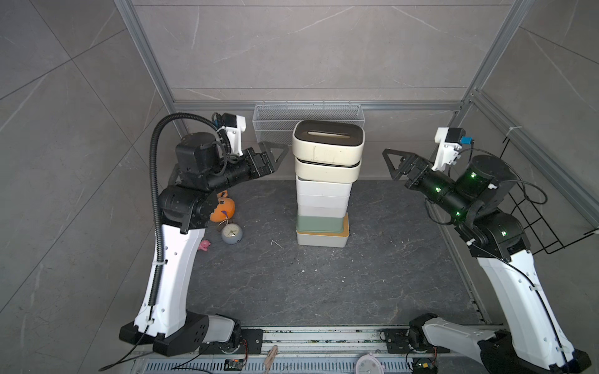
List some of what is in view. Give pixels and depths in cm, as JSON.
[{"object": "small bamboo lid tissue box", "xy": [311, 211], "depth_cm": 82.7}, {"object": "large bamboo lid tissue box", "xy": [327, 239], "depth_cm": 96.1}, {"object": "front bamboo lid tissue box", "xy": [305, 201], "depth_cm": 78.1}, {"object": "green tissue box", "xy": [304, 223], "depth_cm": 88.5}, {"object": "small grey alarm clock", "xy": [231, 233], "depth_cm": 96.9}]
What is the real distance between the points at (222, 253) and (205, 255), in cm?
7.2
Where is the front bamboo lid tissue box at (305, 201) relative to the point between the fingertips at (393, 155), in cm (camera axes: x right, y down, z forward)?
-21.4, 11.6, 22.6
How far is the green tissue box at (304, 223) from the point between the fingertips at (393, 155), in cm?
44.4
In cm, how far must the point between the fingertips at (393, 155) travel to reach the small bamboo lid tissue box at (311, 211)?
36.6
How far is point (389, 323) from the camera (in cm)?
79.2
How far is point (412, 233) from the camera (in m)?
1.021
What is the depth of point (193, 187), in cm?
41.5
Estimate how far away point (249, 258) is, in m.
0.946
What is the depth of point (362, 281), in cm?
88.5
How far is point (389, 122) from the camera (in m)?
0.999
